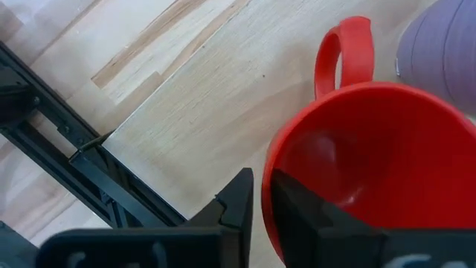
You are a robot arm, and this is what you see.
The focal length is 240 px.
- to point at the red mug how must the gripper move in left right and up down
- 0.061 meters to the right and 0.007 meters up should do it.
- How far must the end effector move forward until its tips are level with the handle?
- That'd be 0.009 meters.
- Is the handle left or right of the gripper, and by how much?
- 0.039 meters to the right, approximately.
